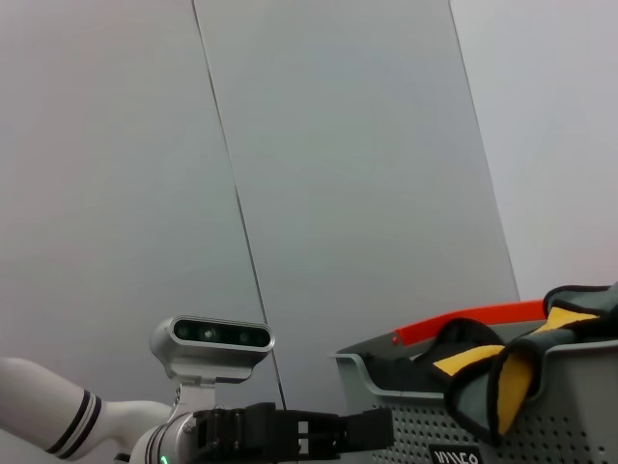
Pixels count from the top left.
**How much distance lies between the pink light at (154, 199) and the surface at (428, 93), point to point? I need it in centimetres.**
I can't answer that: there isn't a pink light in the photo.

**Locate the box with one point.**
(570, 417)

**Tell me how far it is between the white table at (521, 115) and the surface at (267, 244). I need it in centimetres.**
I don't see a white table.

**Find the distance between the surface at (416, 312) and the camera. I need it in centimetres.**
The range from the camera to the surface at (416, 312) is 85.0 cm.

